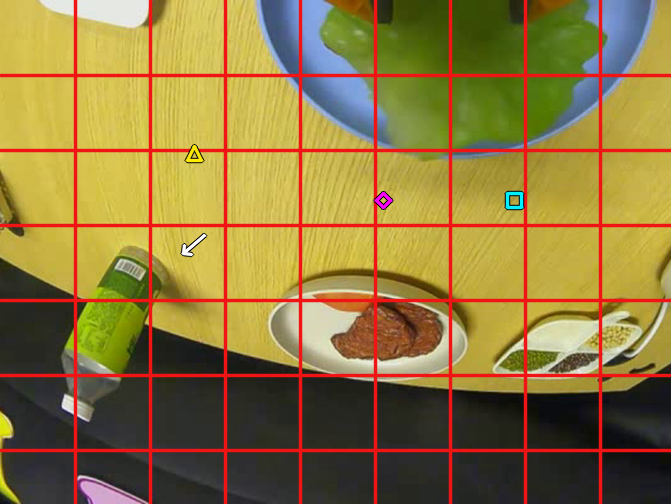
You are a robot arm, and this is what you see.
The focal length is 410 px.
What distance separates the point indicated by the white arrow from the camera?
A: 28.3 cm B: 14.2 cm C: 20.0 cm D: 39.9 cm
D

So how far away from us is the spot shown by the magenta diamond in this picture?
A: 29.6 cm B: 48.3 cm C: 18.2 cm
A

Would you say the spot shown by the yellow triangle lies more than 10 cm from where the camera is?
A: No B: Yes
B

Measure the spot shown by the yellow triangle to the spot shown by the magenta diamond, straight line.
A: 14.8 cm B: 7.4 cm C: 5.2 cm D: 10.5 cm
A

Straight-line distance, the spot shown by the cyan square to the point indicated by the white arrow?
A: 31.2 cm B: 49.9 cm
A

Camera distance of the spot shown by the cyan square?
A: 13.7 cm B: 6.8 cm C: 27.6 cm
C

